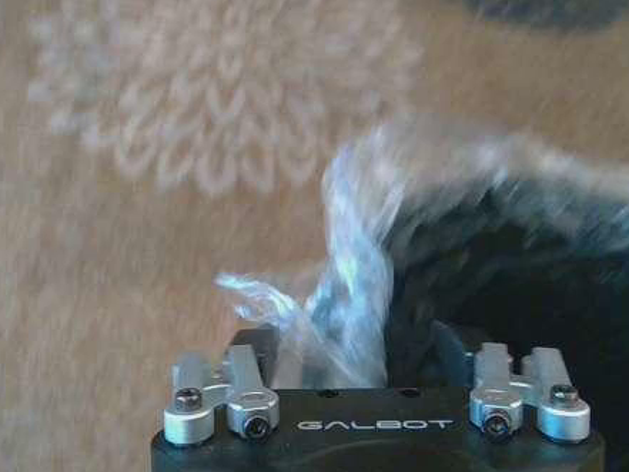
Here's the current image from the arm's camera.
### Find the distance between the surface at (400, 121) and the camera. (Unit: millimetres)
642 mm

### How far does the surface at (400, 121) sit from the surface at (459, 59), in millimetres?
131 mm

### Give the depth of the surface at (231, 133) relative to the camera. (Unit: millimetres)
596 mm

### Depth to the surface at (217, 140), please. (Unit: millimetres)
590 mm

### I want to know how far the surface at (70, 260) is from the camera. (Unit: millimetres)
508 mm

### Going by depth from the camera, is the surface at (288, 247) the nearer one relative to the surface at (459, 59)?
Yes

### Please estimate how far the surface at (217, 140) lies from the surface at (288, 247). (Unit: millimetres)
146 mm

